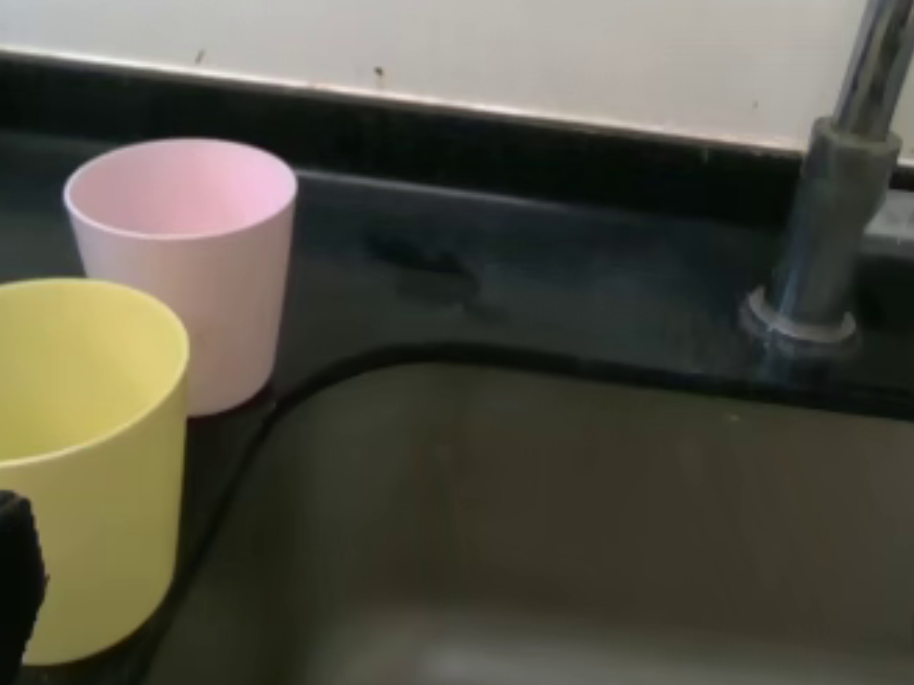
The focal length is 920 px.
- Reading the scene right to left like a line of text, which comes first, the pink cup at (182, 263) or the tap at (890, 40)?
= the tap
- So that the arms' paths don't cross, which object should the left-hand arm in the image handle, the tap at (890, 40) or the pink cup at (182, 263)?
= the pink cup
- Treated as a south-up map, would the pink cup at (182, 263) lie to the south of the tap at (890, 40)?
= no
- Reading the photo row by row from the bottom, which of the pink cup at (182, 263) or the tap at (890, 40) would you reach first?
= the pink cup
